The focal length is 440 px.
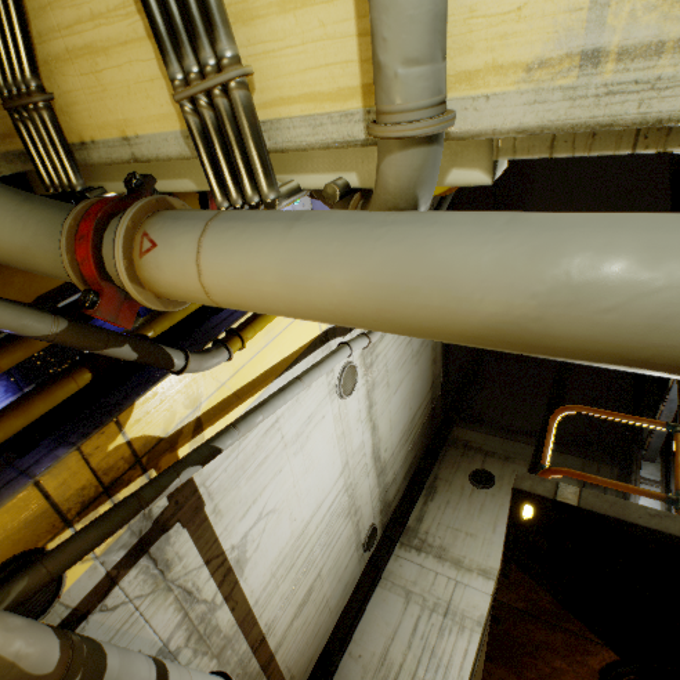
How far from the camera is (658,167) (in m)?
25.3

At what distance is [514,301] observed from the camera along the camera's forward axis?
4.85 ft

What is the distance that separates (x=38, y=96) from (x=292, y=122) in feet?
5.83

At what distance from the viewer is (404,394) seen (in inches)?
510

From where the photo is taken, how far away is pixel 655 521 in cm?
363

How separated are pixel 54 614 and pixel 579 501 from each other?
524 centimetres

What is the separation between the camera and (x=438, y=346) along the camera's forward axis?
15.3m

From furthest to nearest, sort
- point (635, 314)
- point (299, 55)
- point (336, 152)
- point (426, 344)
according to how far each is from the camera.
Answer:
point (426, 344)
point (336, 152)
point (299, 55)
point (635, 314)

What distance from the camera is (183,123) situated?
8.00 ft

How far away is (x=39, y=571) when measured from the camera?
3.61 m

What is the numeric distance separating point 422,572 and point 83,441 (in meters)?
11.0

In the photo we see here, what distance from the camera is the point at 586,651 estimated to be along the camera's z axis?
479cm

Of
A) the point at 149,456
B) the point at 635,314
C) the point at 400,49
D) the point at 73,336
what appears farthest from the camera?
the point at 149,456

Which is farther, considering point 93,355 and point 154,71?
point 93,355

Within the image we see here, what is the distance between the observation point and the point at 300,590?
9058 millimetres

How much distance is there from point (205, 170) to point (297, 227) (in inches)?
31.1

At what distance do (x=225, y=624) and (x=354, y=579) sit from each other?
585cm

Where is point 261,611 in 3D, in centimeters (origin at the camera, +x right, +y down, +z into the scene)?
(-147, 509, 779)

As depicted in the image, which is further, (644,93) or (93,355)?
(93,355)

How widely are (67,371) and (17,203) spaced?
1.99 m

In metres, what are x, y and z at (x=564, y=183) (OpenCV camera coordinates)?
(13.05, -9.03, 27.65)

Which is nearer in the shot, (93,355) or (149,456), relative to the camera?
(93,355)

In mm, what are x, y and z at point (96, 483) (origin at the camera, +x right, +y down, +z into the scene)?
(-2604, 1532, 4447)
